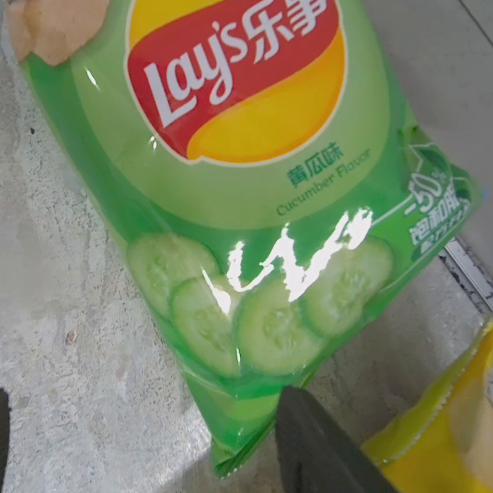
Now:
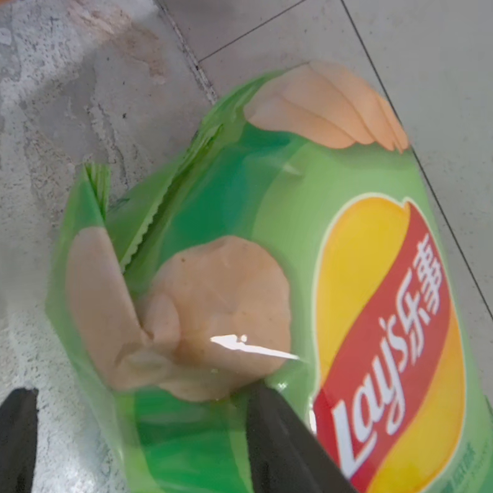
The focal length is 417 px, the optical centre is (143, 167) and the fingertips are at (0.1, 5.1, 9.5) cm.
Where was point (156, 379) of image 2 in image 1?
[29, 46]
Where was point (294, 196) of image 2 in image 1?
out of view
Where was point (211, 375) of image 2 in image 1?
[54, 39]
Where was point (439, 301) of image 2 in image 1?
[315, 25]
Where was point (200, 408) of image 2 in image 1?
[55, 64]
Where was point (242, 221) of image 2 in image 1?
out of view
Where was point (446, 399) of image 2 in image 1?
[302, 102]
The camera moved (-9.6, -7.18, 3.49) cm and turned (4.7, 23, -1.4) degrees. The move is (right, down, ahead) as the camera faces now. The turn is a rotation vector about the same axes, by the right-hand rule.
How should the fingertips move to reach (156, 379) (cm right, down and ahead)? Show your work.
Same point in image 1: (29, 46)
Lens distortion: small
Without the rotation = (29, 46) rotated by (-4.7, -23, 1.4) degrees = (-177, 55)
Disparity in x = -177 - 156 = -333 px
Pixels from centre = -177 - 143 = -320 px
Depth = (focal length · move right - pixels from centre · move ahead) / disparity = (417 · (-9.6) - (-320) · 3.49) / (-333) = (-4003.2 - (-1116.8)) / (-333) = -2886.4 / (-333) = 8.7 cm
Right of the camera ≈ 0.3 cm
Down from the camera ≈ 4.1 cm
Offset = (right, down, depth) - fingertips = (0.3, 4.1, 8.7) - (0.1, 5.1, 9.5) = (0.2, -1.0, -0.8) cm
Is that point where the fingertips would close? maybe
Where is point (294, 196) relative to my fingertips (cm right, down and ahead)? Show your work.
Same point in image 1: out of view, so can't triangulate
Estimated depth ≈ 10.6 cm
Right of the camera = (x - centre x) · depth / focal length = (294 - 143) · 10.6 / 417 = 3.8 cm
Down from the camera = (y - centre y) · depth / focal length = (196 - 167) · 10.6 / 417 = 0.7 cm
Offset = (right, down, depth) - fingertips = (3.8, 0.7, 10.6) - (0.1, 5.1, 9.5) = (3.7, -4.4, 1.1) cm
Is that point where the fingertips would close? no
